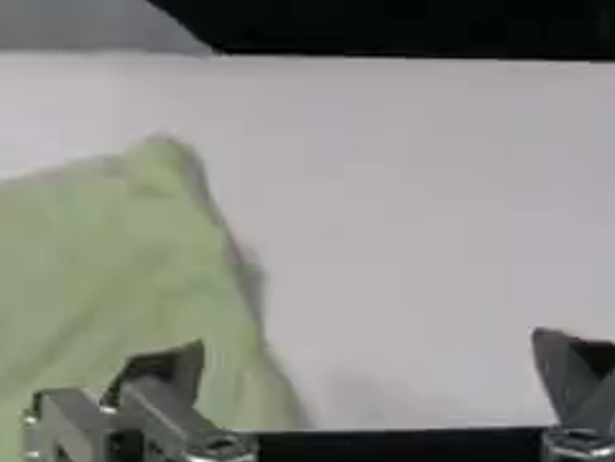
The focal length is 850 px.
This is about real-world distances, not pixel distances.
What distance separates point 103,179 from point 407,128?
0.499 feet

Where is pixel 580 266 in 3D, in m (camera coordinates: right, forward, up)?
(0.110, 0.336, -0.014)

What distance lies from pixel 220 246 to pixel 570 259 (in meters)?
0.143

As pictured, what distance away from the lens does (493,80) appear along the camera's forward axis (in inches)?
18.85

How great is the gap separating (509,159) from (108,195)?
0.189m

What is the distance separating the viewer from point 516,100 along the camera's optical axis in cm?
45.7

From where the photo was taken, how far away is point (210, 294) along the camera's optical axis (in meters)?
0.326

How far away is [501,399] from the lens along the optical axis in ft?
0.918

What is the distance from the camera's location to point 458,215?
1.201 ft

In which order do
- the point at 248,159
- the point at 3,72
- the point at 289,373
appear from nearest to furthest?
the point at 289,373
the point at 248,159
the point at 3,72

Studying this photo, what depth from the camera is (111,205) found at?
14.91 inches

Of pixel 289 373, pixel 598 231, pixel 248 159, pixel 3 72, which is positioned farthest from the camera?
pixel 3 72

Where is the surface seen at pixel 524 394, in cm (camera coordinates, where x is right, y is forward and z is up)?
(7.2, 28.1, -5.4)

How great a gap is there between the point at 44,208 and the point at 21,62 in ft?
0.557

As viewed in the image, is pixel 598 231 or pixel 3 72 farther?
pixel 3 72

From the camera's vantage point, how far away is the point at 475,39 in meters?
0.534

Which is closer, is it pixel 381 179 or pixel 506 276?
pixel 506 276

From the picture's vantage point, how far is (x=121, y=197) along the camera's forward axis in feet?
1.255

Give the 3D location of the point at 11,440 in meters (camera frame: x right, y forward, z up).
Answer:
(-0.091, 0.272, -0.064)

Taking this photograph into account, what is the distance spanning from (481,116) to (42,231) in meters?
0.227

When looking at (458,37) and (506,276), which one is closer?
(506,276)

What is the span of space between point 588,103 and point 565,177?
83 mm

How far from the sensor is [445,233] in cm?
35.5
